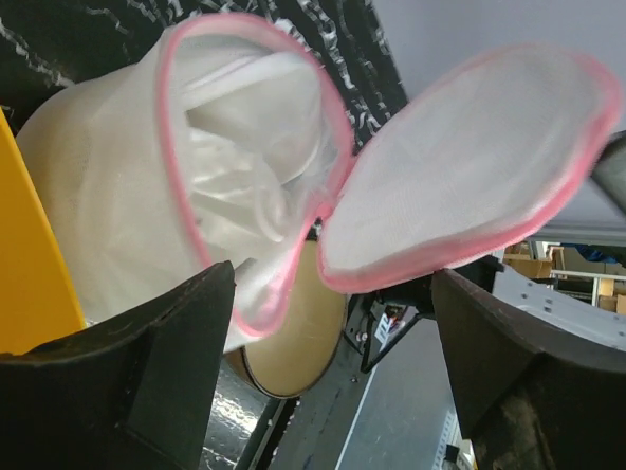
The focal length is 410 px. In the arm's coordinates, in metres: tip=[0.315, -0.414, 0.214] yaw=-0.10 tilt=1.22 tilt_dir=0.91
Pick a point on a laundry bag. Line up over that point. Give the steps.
Laundry bag: at (203, 155)
Spot straight below the gripper: (85, 256)
Error right in the image ~ 0.008 m
Error up in the image ~ 0.054 m
Image right, in the arm's axes = (cos(yaw), sin(yaw)) = (cos(-0.10), sin(-0.10)) = (0.995, -0.100)
Image up, in the arm's axes = (-sin(yaw), cos(yaw)) = (0.100, 0.995)
Move = error right * image right + error up * image up = 0.008 * (0.995, -0.100) + 0.054 * (0.100, 0.995) = (0.013, 0.053) m
Goal = tip + move = (0.315, -0.414) + (0.013, 0.053) = (0.328, -0.361) m
Length of the move = sqrt(0.013**2 + 0.053**2) = 0.055 m
Lined up before the move (within 0.02 m)? 0.055 >= 0.02, so no
